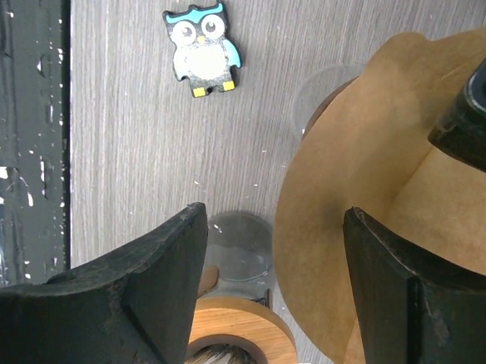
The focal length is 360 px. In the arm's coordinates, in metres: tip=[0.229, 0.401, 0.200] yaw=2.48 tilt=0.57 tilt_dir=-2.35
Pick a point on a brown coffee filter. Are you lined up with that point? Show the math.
Brown coffee filter: at (368, 164)
Where the gripper would land: (262, 126)
Gap right in the picture ≈ 0.036 m
Gap up in the picture ≈ 0.023 m (measured parallel to the ground, though from here the point appears below the landing spot)
Picture right, in the arm's axes = (cos(yaw), sin(yaw)) = (cos(2.48), sin(2.48)) = (-0.789, 0.614)
Picture up, in the arm's axes = (-sin(yaw), cos(yaw)) = (-0.614, -0.789)
Move = gap right × picture right + gap up × picture up = 0.036 × (-0.789, 0.614) + 0.023 × (-0.614, -0.789) = (-0.043, 0.004) m
Target = tip + move = (0.229, 0.401) + (-0.043, 0.004) = (0.186, 0.405) m
Distance to move = √((-0.043)² + 0.004²) = 0.043 m
Lined up (within 0.02 m)? 0.043 ≥ 0.02, so no
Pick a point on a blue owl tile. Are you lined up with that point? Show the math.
Blue owl tile: at (206, 56)
Where the gripper would land: (262, 126)
Gap right in the picture ≈ -0.044 m
Gap up in the picture ≈ 0.061 m
Picture right, in the arm's axes = (cos(yaw), sin(yaw)) = (cos(2.48), sin(2.48)) = (-0.789, 0.614)
Picture up, in the arm's axes = (-sin(yaw), cos(yaw)) = (-0.614, -0.789)
Move = gap right × picture right + gap up × picture up = -0.044 × (-0.789, 0.614) + 0.061 × (-0.614, -0.789) = (-0.003, -0.075) m
Target = tip + move = (0.229, 0.401) + (-0.003, -0.075) = (0.226, 0.326) m
Distance to move = √((-0.003)² + (-0.075)²) = 0.075 m
Lined up (within 0.02 m)? 0.075 ≥ 0.02, so no
